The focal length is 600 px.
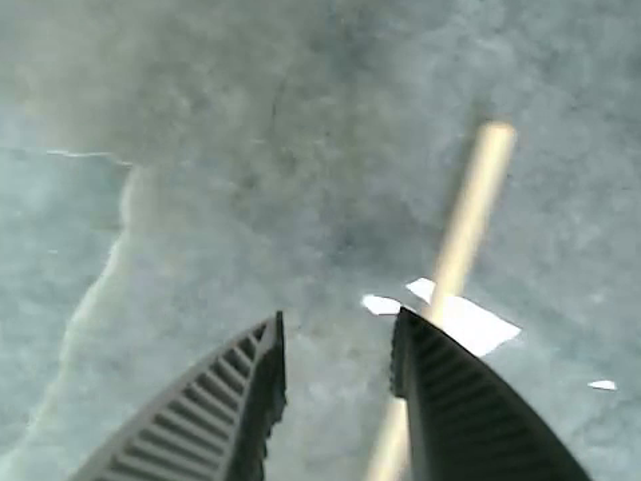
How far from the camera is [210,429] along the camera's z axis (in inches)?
3.66

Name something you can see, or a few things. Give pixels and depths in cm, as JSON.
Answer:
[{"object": "single chopstick", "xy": [459, 247], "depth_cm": 14.0}]

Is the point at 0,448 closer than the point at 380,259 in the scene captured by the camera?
No

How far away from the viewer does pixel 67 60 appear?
0.434 feet

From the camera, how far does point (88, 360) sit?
15.5cm

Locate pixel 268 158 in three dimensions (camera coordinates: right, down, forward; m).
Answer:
(-0.012, -0.019, 0.136)

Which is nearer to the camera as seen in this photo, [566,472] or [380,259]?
[566,472]

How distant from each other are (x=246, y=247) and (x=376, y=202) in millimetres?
33

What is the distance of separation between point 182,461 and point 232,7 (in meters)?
0.090

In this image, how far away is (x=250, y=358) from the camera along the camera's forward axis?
0.111 meters

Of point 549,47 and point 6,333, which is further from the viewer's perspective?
point 6,333

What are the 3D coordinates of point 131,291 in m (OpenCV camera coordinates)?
(-0.046, 0.013, 0.149)

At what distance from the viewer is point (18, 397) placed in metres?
0.160

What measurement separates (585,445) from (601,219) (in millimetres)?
61

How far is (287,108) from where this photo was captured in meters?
0.133

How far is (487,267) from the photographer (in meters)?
0.141

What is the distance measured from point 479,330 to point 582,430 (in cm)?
3.9

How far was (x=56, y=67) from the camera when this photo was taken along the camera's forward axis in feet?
0.436
